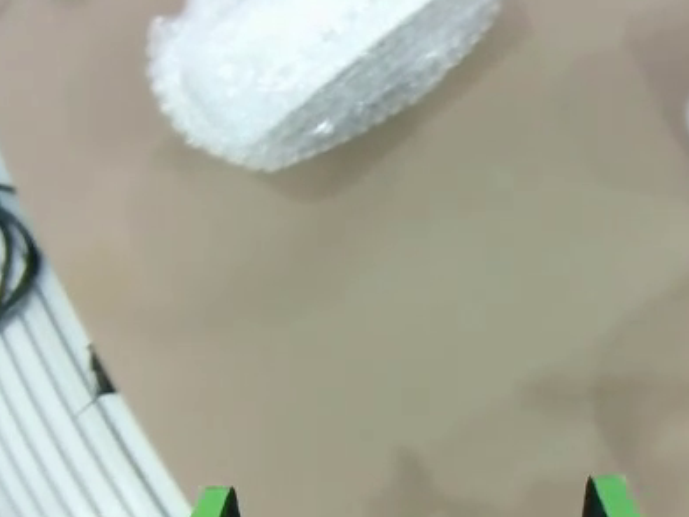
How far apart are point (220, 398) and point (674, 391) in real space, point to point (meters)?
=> It comes to 0.220 meters.
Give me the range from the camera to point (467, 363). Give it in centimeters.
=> I'd say 28.5 centimeters.
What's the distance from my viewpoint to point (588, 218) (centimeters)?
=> Estimated at 27.7 centimeters.
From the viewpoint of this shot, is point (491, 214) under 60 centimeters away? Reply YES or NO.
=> YES
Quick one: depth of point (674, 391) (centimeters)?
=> That's 25.8 centimeters.
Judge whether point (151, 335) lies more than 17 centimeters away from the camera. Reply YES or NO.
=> YES
